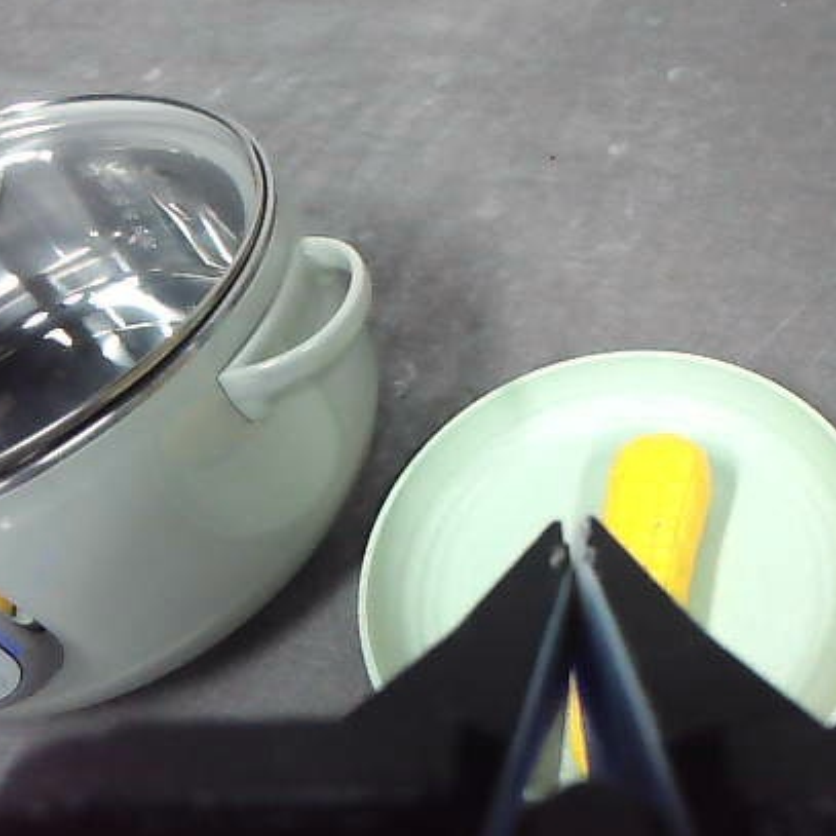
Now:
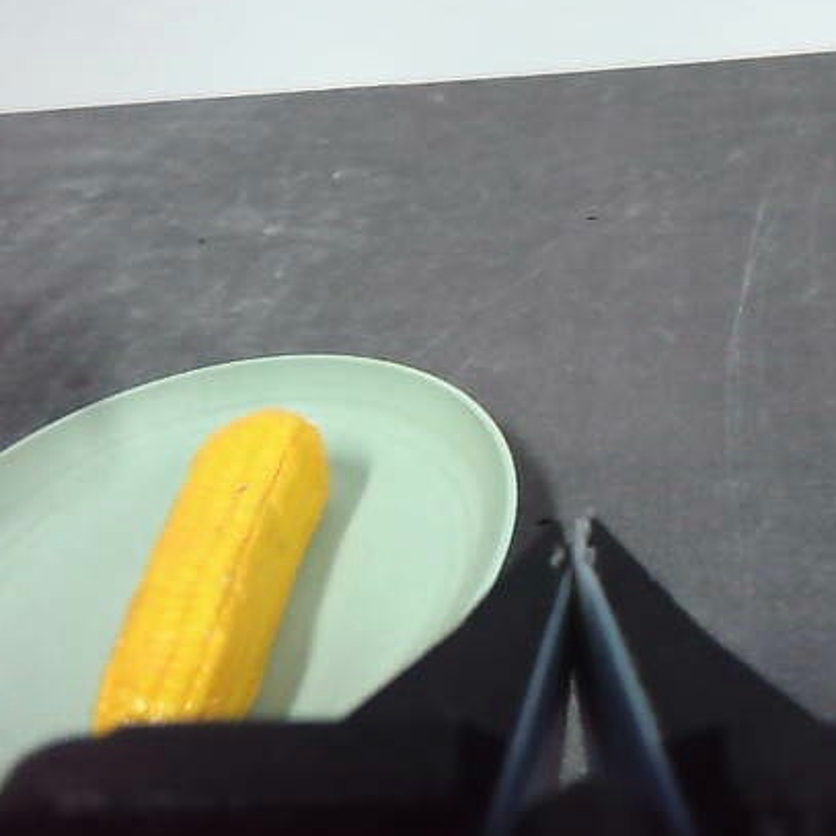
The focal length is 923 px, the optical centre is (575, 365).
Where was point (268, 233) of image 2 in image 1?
[613, 153]
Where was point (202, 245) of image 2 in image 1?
[553, 163]
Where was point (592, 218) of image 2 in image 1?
out of view
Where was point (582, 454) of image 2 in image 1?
out of view
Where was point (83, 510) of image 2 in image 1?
[506, 477]
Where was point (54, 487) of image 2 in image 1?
[484, 455]
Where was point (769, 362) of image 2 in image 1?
out of view
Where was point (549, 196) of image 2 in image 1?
out of view
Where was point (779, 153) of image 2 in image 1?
out of view
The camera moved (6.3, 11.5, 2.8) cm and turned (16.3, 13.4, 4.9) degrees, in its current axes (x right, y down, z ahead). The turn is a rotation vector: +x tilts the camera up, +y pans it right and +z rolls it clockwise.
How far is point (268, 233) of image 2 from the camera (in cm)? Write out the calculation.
Match in image 1: (613, 153)
Lens distortion: small
Corrected for the turn = (613, 153) rotated by (-16.3, -13.4, -4.9) degrees = (388, 426)
Parallax in y = 426 - 233 = 193 px
Pixels from centre = 426 - 365 = 61 px
Depth = (focal length * move down - pixels from centre * move ahead) / parallax = (923 * 11.5 - 61 * 2.8) / 193 = (10614.5 - 170.8) / 193 = 10443.7 / 193 = 54.1 cm
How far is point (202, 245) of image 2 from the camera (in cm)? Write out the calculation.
Match in image 1: (553, 163)
Lens distortion: small
Corrected for the turn = (553, 163) rotated by (-16.3, -13.4, -4.9) degrees = (327, 439)
Parallax in y = 439 - 245 = 194 px
Pixels from centre = 439 - 365 = 74 px
Depth = (focal length * move down - pixels from centre * move ahead) / parallax = (923 * 11.5 - 74 * 2.8) / 194 = (10614.5 - 207.2) / 194 = 10407.3 / 194 = 53.6 cm
